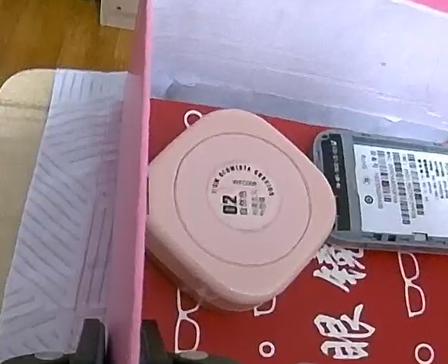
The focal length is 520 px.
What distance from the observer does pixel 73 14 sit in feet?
4.361

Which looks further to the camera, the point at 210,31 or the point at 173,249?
the point at 210,31

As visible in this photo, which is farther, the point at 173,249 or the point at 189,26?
the point at 189,26

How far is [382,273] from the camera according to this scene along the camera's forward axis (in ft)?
0.764

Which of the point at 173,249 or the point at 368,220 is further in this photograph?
the point at 368,220

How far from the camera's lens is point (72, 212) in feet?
0.733

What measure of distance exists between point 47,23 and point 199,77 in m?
1.198

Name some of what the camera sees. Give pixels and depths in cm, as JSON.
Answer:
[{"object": "white patterned cloth", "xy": [40, 213], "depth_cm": 22.1}, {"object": "pink rounded case", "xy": [238, 216], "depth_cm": 20.1}]

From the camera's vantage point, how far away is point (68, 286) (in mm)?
205

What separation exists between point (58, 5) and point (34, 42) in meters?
0.160

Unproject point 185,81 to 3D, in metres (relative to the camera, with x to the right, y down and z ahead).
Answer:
(-0.018, -0.049, 0.251)

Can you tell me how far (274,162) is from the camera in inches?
8.54

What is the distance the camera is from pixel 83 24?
1.319 meters

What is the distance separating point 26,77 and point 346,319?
204mm

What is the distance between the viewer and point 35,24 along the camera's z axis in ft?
4.212

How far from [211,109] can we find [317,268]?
3.54 inches

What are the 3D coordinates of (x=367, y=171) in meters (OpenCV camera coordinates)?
(0.071, -0.006, 0.249)

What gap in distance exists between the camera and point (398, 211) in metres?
0.240
